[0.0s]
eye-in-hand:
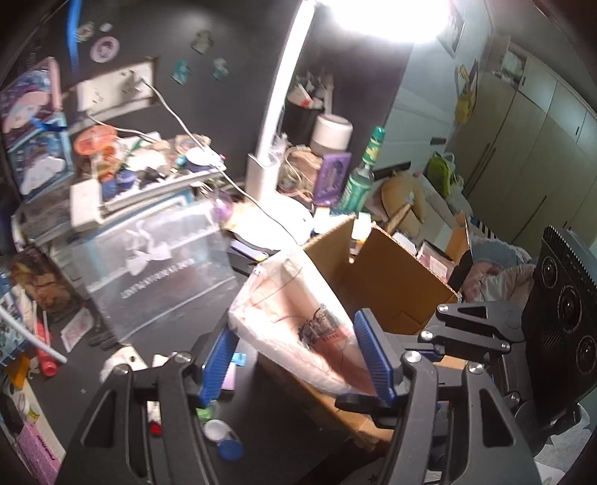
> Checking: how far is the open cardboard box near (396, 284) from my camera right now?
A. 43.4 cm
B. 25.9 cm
B.
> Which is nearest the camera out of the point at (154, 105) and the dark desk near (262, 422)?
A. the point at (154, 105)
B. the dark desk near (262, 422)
B.
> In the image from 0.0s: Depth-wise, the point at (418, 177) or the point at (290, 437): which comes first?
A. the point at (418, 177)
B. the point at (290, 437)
B.
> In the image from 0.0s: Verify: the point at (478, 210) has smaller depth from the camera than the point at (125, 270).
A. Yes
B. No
B.
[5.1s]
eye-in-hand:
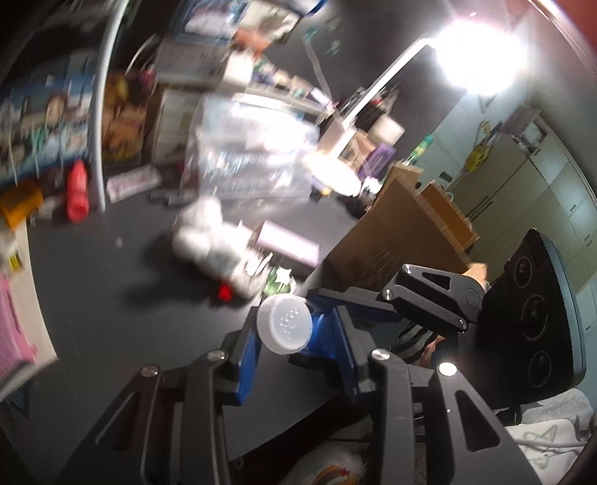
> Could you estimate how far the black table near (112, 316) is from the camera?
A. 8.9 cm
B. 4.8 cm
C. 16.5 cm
C.
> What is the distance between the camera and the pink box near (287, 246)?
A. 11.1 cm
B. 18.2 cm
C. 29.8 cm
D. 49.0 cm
C.
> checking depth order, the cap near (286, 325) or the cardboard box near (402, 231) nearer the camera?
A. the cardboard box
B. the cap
B.
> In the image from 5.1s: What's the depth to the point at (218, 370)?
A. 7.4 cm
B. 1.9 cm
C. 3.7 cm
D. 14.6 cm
A.
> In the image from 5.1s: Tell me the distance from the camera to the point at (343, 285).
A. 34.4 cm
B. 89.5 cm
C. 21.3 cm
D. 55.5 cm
A.
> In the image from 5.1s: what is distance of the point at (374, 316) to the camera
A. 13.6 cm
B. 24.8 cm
A.
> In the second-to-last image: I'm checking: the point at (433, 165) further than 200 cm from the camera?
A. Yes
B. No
B.
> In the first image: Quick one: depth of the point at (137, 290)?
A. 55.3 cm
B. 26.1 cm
B.
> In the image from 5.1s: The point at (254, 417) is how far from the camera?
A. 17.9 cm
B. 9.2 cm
A.
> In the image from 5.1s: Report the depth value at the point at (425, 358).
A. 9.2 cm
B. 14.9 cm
B.
